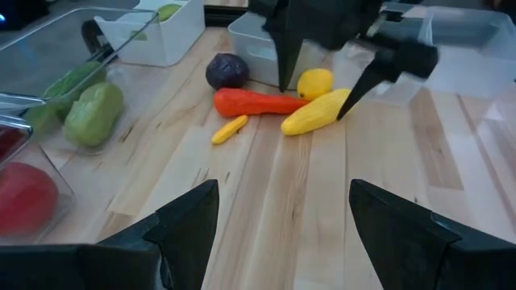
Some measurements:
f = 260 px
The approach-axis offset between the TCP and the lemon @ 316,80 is 294 millimetres.
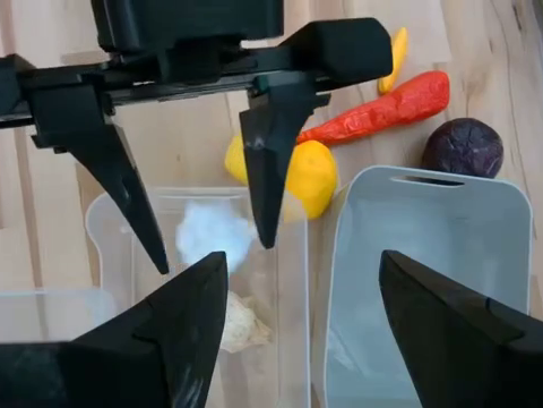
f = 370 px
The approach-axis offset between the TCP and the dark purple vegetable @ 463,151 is 192 millimetres.
